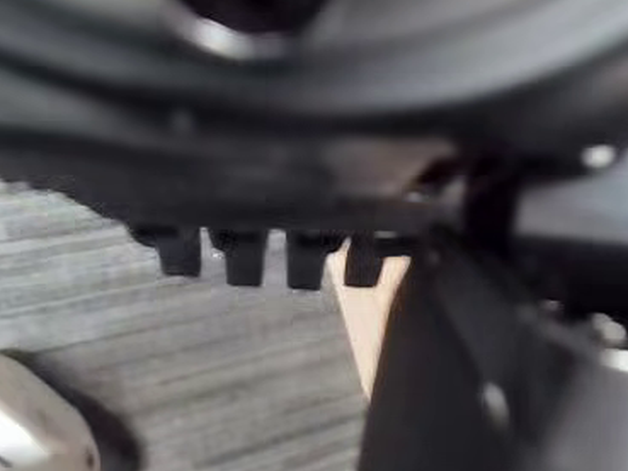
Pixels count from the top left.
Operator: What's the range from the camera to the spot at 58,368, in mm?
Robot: Around 486mm.
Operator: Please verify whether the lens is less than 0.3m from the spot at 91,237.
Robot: No.
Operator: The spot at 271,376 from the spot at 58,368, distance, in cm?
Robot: Around 21.9cm.
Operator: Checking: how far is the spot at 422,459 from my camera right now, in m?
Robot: Around 0.059m.
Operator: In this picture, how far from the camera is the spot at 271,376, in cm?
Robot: Around 54.8cm.
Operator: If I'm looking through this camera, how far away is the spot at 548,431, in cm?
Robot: Around 4.3cm.
